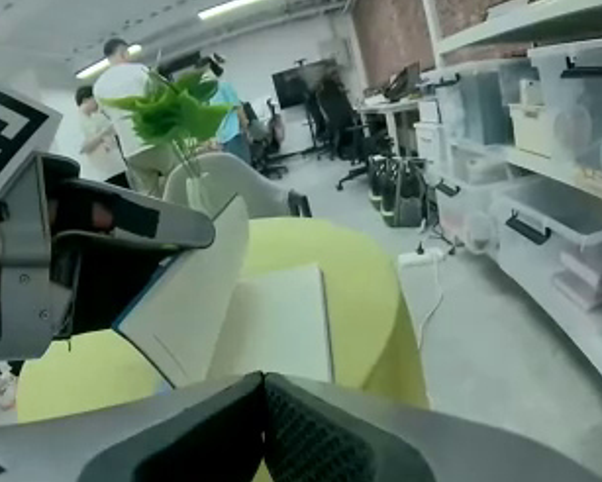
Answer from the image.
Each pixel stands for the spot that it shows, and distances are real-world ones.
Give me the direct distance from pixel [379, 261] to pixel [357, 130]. 256.9 centimetres
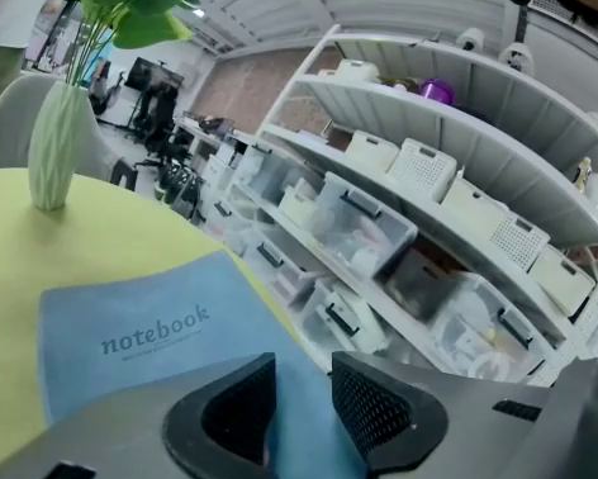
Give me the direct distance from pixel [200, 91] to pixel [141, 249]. 545.5 centimetres
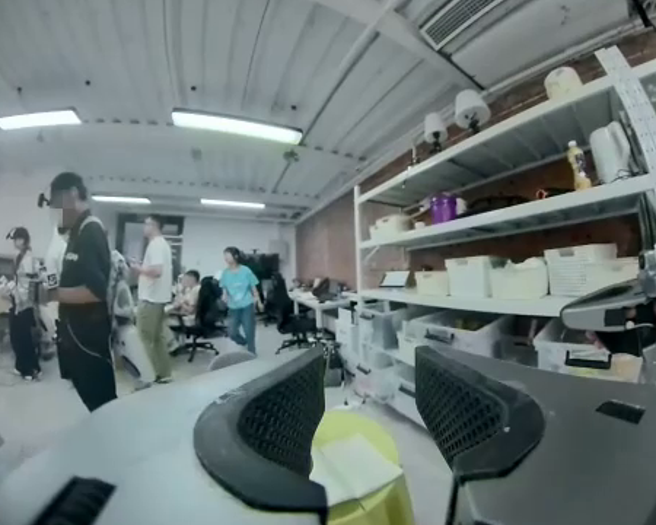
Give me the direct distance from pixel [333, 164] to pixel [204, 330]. 308.4 centimetres
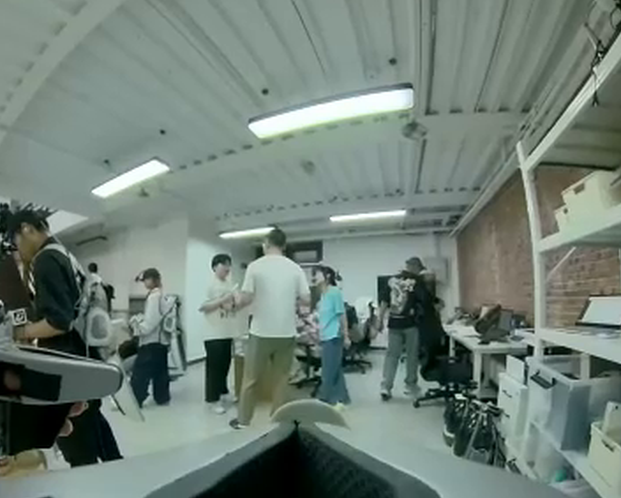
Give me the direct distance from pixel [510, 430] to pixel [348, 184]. 356.4 centimetres
